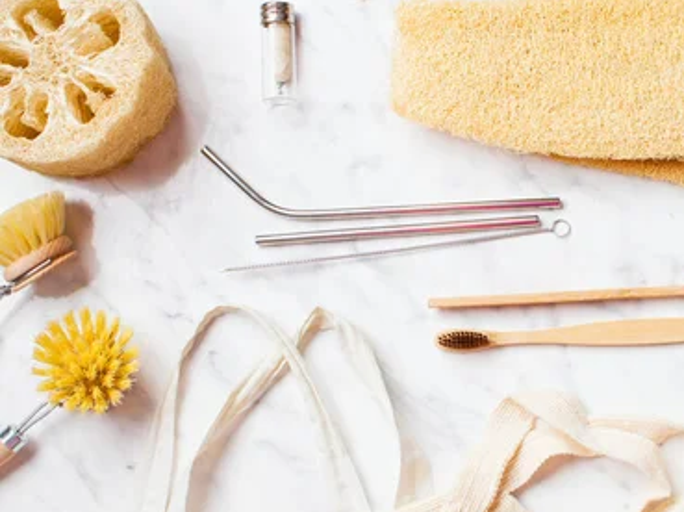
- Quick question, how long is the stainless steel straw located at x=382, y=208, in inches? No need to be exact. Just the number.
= 8
